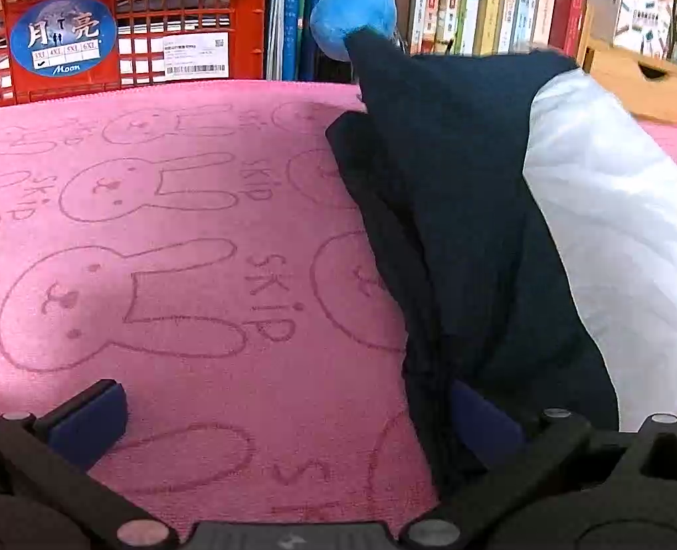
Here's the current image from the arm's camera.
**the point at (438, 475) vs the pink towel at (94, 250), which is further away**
the pink towel at (94, 250)

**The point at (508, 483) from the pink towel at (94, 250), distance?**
approximately 195 mm

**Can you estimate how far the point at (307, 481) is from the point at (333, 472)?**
approximately 8 mm

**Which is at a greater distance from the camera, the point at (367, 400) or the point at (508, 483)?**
the point at (367, 400)

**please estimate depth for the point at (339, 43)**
approximately 372 mm

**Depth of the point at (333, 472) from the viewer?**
approximately 134 mm

